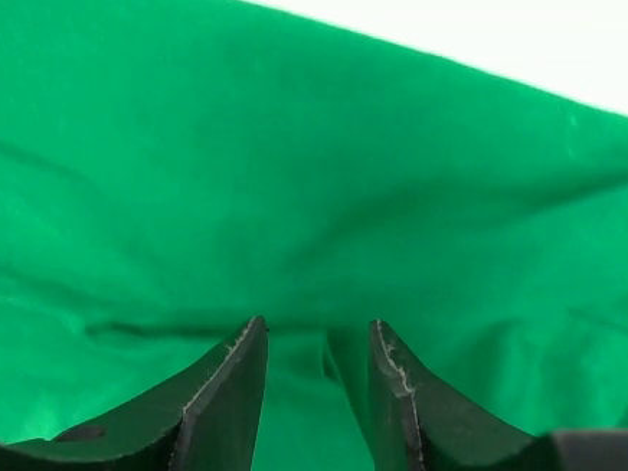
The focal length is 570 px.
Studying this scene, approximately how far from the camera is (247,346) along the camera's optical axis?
12.3cm

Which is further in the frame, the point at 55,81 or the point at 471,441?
the point at 55,81

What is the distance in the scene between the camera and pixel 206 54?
178 millimetres

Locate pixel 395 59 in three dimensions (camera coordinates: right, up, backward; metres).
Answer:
(0.024, 0.052, -0.170)

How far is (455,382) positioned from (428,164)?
0.070 metres

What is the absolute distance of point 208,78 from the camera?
17.9 cm

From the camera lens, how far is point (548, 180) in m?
0.166

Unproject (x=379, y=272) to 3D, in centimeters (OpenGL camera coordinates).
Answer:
(2.1, -1.2, -17.6)

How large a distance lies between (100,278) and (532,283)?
14.1cm

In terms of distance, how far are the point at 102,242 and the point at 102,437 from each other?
129mm

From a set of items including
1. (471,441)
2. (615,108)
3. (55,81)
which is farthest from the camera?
(55,81)

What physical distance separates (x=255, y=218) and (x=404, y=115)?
5.6 centimetres

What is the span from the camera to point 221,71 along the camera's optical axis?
17.8 cm

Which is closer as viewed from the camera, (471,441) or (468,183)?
(471,441)

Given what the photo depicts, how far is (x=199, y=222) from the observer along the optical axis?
0.611ft

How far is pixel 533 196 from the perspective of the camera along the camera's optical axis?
167 millimetres

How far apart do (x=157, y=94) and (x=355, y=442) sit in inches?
5.13

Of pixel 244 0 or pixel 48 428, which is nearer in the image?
pixel 244 0

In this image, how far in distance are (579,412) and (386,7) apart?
140 mm

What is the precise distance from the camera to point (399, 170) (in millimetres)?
174

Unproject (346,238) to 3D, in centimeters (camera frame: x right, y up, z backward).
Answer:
(1.0, -0.1, -17.9)

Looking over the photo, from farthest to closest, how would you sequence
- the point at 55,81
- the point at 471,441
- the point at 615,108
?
the point at 55,81 > the point at 615,108 > the point at 471,441

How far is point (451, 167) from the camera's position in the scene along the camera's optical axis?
0.561ft
